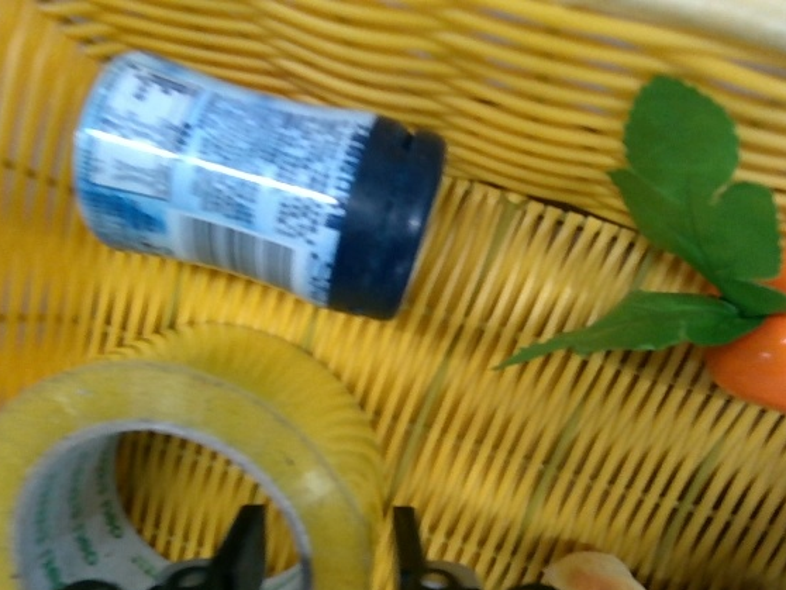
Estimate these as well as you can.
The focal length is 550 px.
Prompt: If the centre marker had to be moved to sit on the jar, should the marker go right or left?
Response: left

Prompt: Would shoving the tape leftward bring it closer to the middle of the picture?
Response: no

